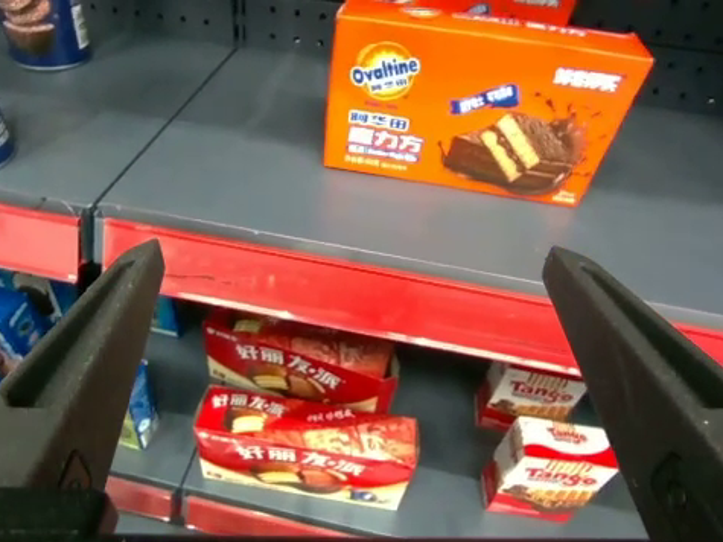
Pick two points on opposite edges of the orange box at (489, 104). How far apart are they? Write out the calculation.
True size ≈ 17.6 cm
Edges: (330, 82), (619, 122)
Size in the image = √((619 − 330)² + (122 − 82)²) = 292 px
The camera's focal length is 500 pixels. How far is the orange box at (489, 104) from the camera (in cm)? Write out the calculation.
Distance = focal length × true size / size in the image = 500 × 17.6 / 292 = 30.1 cm
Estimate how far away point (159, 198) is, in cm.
31.8
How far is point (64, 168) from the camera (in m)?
0.336
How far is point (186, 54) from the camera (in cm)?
48.5
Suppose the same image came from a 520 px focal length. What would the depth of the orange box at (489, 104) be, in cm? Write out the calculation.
Distance = focal length × true size / size in the image = 520 × 17.6 / 292 = 31.3 cm
